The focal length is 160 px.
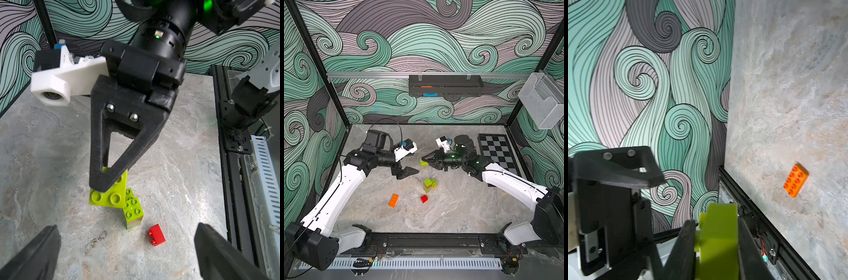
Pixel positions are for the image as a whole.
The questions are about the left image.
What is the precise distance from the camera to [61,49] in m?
0.163

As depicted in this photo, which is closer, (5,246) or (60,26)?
(5,246)

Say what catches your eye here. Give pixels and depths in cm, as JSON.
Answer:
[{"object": "lime green brick", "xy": [111, 193], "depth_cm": 13.4}, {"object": "loose red brick", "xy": [157, 234], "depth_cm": 31.6}]

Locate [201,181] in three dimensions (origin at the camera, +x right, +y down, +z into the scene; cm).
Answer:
(15.6, 10.1, 41.9)

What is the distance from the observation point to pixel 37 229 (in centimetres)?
32.8

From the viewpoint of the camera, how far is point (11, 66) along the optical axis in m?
0.548

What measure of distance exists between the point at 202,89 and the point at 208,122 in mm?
152

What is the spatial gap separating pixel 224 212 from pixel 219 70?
0.533 meters

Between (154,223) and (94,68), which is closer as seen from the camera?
(94,68)

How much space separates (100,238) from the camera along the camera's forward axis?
1.083 ft

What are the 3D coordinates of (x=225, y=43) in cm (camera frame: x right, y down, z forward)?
(32.3, -34.6, 64.0)

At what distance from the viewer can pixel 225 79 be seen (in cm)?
65.0

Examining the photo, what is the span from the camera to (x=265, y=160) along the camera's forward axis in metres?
0.461

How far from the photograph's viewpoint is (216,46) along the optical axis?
0.650 meters

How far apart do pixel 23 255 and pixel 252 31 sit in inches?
32.00

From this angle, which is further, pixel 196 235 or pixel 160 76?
pixel 160 76

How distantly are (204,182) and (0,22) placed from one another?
78.4 centimetres

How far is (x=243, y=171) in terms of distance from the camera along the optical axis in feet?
1.448
